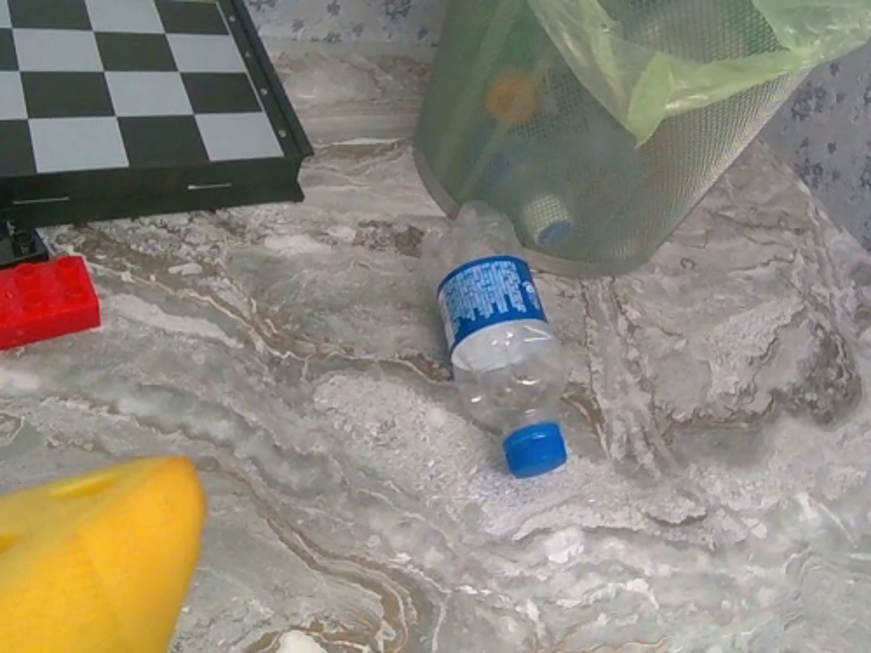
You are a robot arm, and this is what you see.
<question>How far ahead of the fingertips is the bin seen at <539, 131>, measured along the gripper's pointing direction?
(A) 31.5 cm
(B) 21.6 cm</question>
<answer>(A) 31.5 cm</answer>
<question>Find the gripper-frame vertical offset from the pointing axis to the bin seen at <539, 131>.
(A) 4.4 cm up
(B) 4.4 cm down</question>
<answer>(B) 4.4 cm down</answer>
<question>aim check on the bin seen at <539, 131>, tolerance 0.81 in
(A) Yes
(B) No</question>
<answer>(B) No</answer>
